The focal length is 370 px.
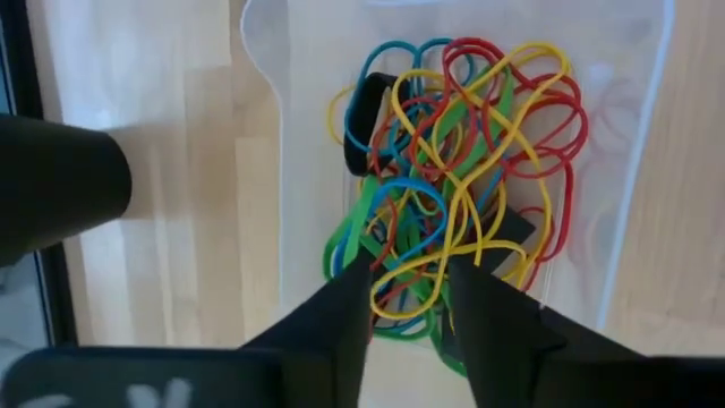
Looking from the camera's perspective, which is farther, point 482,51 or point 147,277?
point 147,277

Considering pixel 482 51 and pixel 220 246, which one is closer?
pixel 482 51

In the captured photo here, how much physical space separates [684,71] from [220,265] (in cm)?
29.7

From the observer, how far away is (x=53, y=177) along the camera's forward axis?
0.255 metres

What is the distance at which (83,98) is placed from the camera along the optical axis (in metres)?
0.322

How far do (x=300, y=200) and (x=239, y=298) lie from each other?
101mm

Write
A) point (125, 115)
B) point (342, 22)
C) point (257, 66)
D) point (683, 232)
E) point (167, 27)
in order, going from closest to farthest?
1. point (683, 232)
2. point (342, 22)
3. point (257, 66)
4. point (167, 27)
5. point (125, 115)

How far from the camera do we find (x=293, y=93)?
230 millimetres

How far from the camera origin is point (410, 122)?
6.64 inches

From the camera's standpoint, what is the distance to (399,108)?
0.167 meters

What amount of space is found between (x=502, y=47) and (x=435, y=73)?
0.036m

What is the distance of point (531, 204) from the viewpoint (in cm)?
17.5

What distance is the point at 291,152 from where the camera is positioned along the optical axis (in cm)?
23.8

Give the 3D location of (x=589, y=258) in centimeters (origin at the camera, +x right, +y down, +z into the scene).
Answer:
(10.8, 2.4, 17.6)

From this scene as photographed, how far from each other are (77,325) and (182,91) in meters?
0.308

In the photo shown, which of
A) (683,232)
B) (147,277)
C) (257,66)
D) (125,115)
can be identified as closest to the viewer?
(683,232)

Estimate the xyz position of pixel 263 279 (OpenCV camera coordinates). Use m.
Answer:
(-0.075, 0.052, 0.268)

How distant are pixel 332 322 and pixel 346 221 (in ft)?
0.418

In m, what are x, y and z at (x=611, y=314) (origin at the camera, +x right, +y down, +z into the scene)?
(0.119, 0.051, 0.176)

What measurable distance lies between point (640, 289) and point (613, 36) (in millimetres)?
115

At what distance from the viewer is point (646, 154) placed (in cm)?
16.0

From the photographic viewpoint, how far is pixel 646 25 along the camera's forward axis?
0.152 m

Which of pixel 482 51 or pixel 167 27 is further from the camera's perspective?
pixel 167 27
